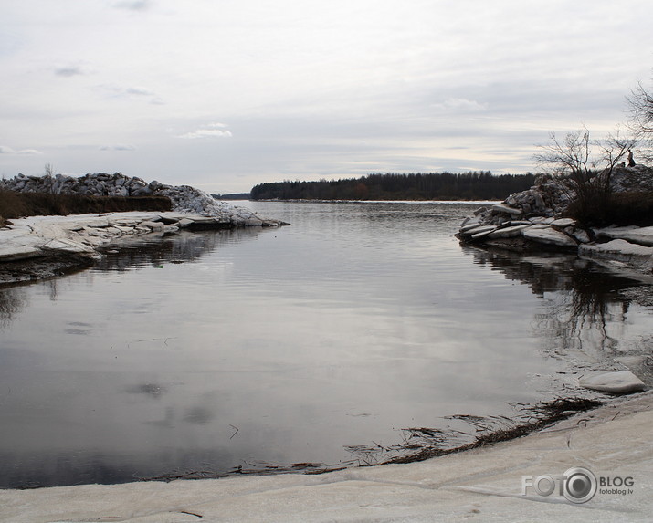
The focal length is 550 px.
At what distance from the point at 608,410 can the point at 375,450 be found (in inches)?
94.7

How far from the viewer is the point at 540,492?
3303 mm

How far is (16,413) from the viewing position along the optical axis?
542 centimetres

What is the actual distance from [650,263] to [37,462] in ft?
56.3

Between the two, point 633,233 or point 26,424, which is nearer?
point 26,424

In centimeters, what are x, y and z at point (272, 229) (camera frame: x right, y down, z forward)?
(-383, -227, 3934)

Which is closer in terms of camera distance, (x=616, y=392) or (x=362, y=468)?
(x=362, y=468)

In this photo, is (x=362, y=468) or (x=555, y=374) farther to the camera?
(x=555, y=374)

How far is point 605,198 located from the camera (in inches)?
912

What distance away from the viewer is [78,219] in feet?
97.7

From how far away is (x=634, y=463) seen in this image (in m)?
3.77

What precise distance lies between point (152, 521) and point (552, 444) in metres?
3.11

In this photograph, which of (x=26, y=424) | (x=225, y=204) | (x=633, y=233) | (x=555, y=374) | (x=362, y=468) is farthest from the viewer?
(x=225, y=204)

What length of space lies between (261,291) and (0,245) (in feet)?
24.5

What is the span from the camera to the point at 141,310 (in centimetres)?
1021

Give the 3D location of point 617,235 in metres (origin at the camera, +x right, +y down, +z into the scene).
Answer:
(11.03, -0.97, 20.98)

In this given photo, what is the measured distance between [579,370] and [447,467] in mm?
3403

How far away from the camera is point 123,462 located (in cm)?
446

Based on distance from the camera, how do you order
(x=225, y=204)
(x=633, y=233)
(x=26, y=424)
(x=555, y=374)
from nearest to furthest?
(x=26, y=424)
(x=555, y=374)
(x=633, y=233)
(x=225, y=204)

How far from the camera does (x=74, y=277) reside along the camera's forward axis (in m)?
14.6

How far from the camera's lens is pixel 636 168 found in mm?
26719

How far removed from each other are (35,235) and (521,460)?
16.6 meters

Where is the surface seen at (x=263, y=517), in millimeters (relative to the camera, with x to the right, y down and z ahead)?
(-362, 1476, 3188)
